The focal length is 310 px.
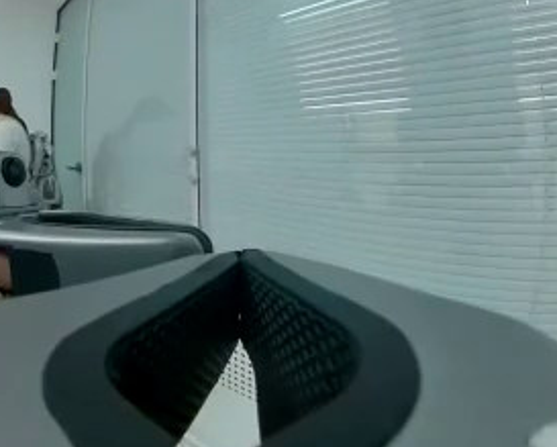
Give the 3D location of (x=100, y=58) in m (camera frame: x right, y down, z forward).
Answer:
(-1.044, -0.891, 1.427)

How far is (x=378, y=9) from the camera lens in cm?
57.5

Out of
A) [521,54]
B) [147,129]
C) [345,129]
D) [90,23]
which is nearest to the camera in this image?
[521,54]

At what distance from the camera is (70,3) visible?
1.750 metres

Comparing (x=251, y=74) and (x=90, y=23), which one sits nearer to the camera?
(x=251, y=74)

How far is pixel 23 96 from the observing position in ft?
6.555

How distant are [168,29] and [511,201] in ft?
4.096

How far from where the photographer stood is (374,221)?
29.04 inches

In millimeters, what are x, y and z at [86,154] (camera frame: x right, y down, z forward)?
(-1221, -369, 1731)

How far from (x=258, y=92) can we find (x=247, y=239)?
0.449m

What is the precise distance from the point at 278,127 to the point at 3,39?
9.114 ft

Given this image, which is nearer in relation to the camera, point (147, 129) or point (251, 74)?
point (251, 74)

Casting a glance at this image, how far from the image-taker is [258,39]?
2.562 ft

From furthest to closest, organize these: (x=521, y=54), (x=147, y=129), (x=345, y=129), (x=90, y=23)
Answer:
(x=90, y=23)
(x=147, y=129)
(x=345, y=129)
(x=521, y=54)

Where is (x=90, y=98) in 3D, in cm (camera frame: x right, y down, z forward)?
(-116.6, -69.4, 158.6)

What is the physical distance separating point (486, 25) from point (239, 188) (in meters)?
0.774

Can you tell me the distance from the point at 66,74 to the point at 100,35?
0.790m

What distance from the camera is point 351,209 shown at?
2.496ft

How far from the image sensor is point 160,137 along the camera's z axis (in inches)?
45.41

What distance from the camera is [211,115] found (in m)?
0.955

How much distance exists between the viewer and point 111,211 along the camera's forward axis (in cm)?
158.6

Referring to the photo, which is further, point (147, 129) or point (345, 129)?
point (147, 129)

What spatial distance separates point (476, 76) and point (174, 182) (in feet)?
3.373
